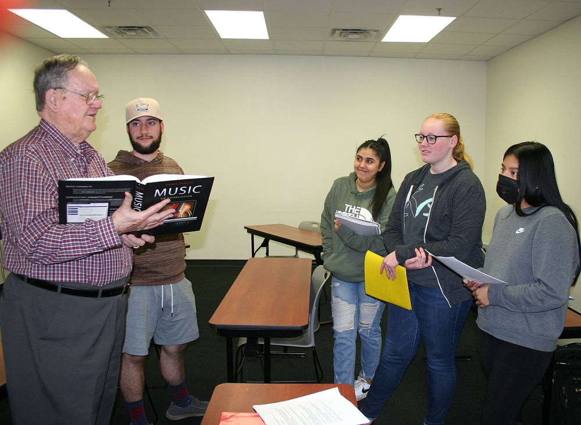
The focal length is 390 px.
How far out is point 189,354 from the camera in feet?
11.0

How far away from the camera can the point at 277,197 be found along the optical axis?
6.27m

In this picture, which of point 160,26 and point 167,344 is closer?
point 167,344

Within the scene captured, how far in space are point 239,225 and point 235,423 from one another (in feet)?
17.3

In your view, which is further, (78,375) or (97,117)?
(97,117)

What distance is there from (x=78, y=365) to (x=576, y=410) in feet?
6.68

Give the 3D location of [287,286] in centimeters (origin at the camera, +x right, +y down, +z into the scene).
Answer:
(-2, 45, 237)

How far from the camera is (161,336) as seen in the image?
2.29 m

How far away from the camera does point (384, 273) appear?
204cm

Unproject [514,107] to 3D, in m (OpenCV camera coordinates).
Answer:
(3.09, -1.44, 5.45)

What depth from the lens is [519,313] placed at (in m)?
1.55

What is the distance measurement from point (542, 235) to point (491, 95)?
5366 mm

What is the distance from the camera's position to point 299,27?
188 inches

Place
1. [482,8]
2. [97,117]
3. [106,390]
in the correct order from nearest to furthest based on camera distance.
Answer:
[106,390]
[482,8]
[97,117]

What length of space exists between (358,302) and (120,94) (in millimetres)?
5302

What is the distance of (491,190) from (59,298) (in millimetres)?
6057

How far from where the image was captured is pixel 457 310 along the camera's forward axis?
1.86 metres

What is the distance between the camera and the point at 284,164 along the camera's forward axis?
624 cm

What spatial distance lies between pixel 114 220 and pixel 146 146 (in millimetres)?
981

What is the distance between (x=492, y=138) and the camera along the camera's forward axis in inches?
238

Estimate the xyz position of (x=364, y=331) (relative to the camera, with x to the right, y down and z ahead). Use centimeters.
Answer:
(46, 74, 246)

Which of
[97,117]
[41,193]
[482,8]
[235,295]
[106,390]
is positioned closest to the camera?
[41,193]

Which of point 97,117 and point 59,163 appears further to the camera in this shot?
point 97,117
